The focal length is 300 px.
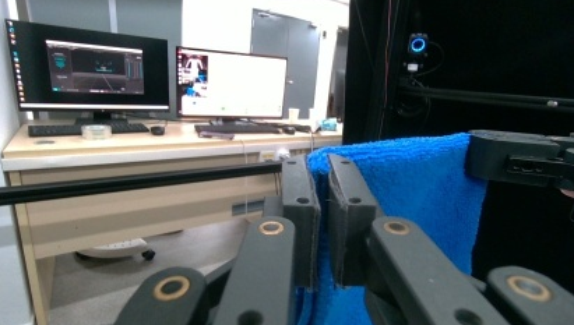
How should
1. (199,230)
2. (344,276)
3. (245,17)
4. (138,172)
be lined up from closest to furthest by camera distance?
(344,276) < (138,172) < (199,230) < (245,17)

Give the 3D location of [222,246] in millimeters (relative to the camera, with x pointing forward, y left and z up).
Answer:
(1855, 394, -515)

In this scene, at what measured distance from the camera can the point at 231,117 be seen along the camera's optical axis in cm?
172.2

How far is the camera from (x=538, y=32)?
0.985m

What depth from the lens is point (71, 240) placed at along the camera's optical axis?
115.7cm

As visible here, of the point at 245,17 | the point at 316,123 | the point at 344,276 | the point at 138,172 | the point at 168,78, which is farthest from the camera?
the point at 245,17

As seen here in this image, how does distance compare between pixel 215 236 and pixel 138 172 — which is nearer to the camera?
pixel 138 172

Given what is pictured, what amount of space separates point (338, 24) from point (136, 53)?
4311 mm

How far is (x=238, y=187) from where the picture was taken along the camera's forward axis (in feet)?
4.894

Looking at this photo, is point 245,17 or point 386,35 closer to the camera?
point 386,35

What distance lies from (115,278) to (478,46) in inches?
75.40

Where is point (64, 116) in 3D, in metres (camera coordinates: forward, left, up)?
(1.445, 1.071, 0.222)

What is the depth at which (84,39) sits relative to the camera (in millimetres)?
1316

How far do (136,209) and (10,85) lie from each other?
0.702m

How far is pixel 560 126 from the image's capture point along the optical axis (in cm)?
96.9

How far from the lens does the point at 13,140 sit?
3.568ft

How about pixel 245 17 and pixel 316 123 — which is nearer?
pixel 316 123

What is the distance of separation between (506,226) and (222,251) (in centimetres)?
140.6

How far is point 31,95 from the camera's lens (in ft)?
4.172

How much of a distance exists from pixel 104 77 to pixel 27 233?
72.9 centimetres

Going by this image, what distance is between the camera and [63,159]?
3.364ft

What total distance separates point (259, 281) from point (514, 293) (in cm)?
4.5

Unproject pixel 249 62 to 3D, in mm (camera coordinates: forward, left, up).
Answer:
(1683, 209, 558)
